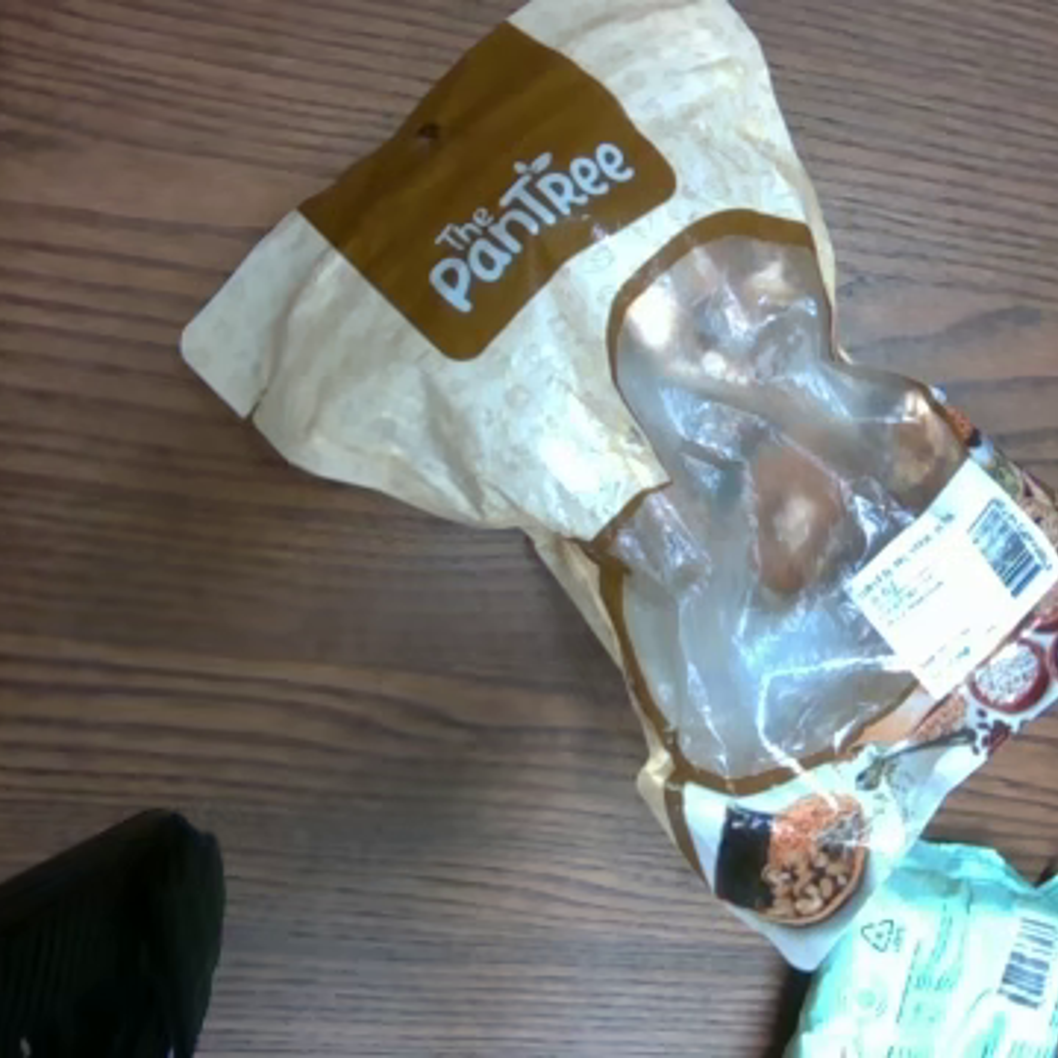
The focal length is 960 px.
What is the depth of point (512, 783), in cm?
25.8
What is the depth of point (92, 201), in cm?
23.0
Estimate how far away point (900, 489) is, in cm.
23.4
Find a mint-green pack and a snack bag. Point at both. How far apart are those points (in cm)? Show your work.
Mint-green pack: at (947, 974), depth: about 26.0 cm
Snack bag: at (518, 336), depth: about 20.1 cm
Gap in the image plane: about 19.5 cm
Depth gap = 26.0 - 20.1 = 5.9 cm
Total distance = sqrt(gap in the image plane^2 + depth gap^2) = sqrt(19.5^2 + 5.9^2) = 20.4 cm
